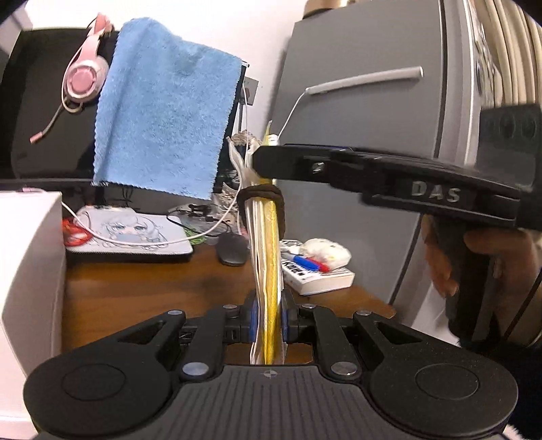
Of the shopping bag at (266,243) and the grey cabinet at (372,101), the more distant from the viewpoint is the grey cabinet.
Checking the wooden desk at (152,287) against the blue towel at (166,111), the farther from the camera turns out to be the blue towel.
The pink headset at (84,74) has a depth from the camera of 28.8 cm.
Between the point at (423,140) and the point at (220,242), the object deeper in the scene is the point at (220,242).
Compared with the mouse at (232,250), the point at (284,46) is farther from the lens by 22.0 cm.
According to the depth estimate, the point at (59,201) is 24.6 cm from the camera.
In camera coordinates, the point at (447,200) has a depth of 8.7 cm.
